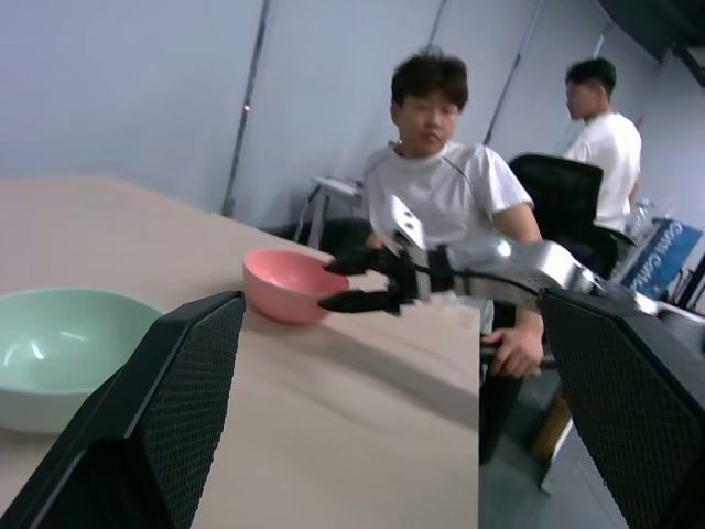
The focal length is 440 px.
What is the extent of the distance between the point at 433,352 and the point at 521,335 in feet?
0.775

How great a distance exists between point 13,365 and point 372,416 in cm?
29.1

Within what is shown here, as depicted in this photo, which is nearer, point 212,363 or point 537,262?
point 212,363

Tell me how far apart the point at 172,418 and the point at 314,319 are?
444 millimetres

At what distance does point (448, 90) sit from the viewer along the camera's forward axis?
2.921 feet

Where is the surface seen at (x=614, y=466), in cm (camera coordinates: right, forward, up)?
(4.5, 7.3, -3.4)

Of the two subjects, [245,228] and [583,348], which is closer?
[583,348]

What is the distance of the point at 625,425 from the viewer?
0.071 metres

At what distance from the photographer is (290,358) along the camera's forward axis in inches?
17.69

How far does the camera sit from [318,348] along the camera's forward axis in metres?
0.481

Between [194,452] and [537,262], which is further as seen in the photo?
[537,262]

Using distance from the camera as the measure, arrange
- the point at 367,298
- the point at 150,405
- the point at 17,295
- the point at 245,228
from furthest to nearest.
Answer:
the point at 245,228 > the point at 367,298 > the point at 17,295 > the point at 150,405

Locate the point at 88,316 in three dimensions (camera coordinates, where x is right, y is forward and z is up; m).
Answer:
(-0.225, 0.365, -0.043)

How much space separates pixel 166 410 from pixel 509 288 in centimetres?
40.8

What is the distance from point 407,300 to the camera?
0.454 metres

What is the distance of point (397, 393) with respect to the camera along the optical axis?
44.3cm

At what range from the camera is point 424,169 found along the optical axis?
0.967 meters

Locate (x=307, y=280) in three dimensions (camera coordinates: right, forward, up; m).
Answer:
(-0.061, 0.590, -0.020)

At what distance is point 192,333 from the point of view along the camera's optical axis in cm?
7.4

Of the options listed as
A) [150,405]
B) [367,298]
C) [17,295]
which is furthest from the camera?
[367,298]

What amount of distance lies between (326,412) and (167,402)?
0.339 meters

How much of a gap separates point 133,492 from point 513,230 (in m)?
0.944

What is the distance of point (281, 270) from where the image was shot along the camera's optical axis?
59.7cm
